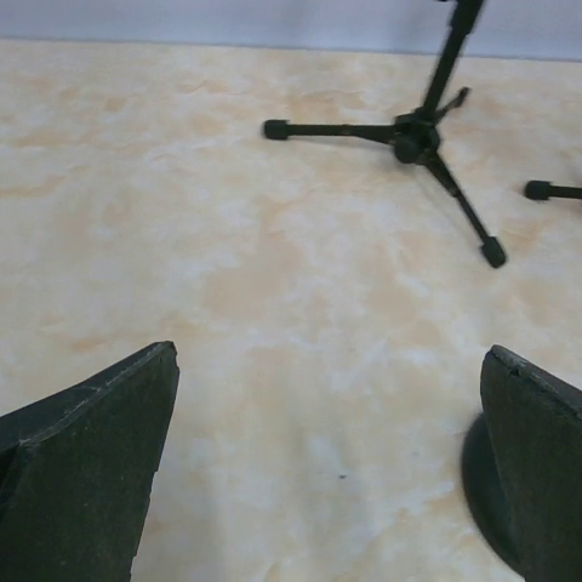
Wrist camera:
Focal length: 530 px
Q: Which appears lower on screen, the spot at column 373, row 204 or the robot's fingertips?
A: the robot's fingertips
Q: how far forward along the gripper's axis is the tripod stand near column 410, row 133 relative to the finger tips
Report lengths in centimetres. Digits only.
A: 27.6
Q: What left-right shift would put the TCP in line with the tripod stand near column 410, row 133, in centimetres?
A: right by 6.7
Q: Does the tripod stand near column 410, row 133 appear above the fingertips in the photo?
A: yes
